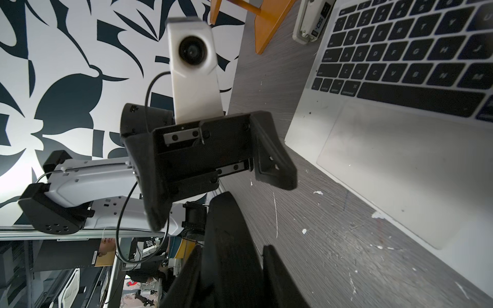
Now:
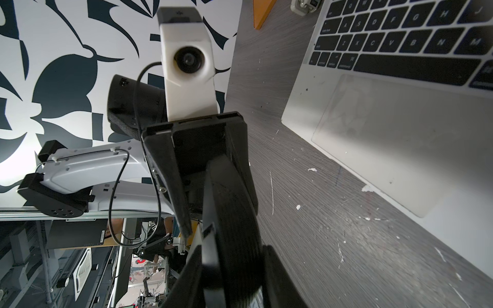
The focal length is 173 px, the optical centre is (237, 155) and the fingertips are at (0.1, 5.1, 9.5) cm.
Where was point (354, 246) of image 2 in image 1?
[367, 277]
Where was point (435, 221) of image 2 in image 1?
[453, 254]
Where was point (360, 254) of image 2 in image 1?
[374, 286]
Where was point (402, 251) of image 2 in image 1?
[420, 285]
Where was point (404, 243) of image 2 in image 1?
[421, 276]
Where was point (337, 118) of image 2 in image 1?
[342, 141]
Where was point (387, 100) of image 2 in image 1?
[393, 126]
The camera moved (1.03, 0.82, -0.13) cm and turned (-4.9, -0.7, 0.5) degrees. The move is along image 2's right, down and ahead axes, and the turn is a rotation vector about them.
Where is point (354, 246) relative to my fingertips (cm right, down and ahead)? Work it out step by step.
Same point in image 1: (367, 277)
Lens distortion: small
With the camera's turn undone = (367, 277) rotated by (4.9, 0.7, -0.5) degrees = (364, 256)
Disparity in x = 364 - 354 = 10 px
Pixels from centre = 364 - 237 = 127 px
Depth = (focal length · move right - pixels from centre · move ahead) / disparity = (173 · 1.03 - 127 · (-0.13)) / 10 = (178.19 - (-16.51)) / 10 = 194.7 / 10 = 19.5 cm
Right of the camera ≈ 13.4 cm
Down from the camera ≈ 9.6 cm
From the fingertips = (right, down, depth) - fingertips = (13.4, 9.6, 19.5) - (0.1, 5.1, 9.5) = (13.3, 4.5, 10.0) cm
Between the fingers? no
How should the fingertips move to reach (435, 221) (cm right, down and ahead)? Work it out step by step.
Same point in image 1: (453, 254)
Lens distortion: small
With the camera's turn undone = (453, 254) rotated by (4.9, 0.7, -0.5) degrees = (450, 235)
Disparity in x = 450 - 435 = 15 px
Pixels from centre = 450 - 237 = 213 px
Depth = (focal length · move right - pixels from centre · move ahead) / disparity = (173 · 1.03 - 213 · (-0.13)) / 15 = (178.19 - (-27.69)) / 15 = 205.88 / 15 = 13.7 cm
Right of the camera ≈ 15.8 cm
Down from the camera ≈ 4.9 cm
From the fingertips = (right, down, depth) - fingertips = (15.8, 4.9, 13.7) - (0.1, 5.1, 9.5) = (15.7, -0.2, 4.2) cm
Between the fingers? no
